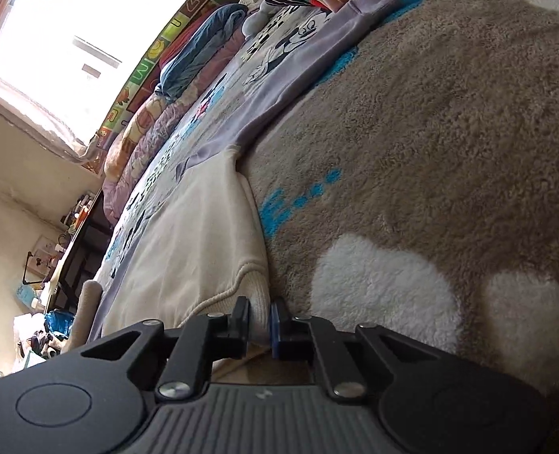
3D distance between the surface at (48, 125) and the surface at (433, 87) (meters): 2.145
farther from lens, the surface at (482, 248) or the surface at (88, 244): surface at (88, 244)
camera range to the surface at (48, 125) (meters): 1.435
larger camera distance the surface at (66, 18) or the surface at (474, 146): surface at (66, 18)
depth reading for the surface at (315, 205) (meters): 0.162
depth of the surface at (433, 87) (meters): 0.123
